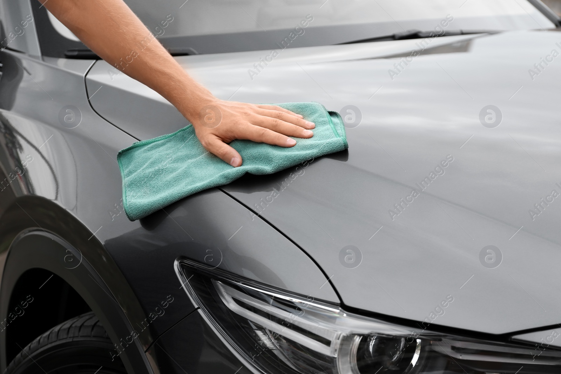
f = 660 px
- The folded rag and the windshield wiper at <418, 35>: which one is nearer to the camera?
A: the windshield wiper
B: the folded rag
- B
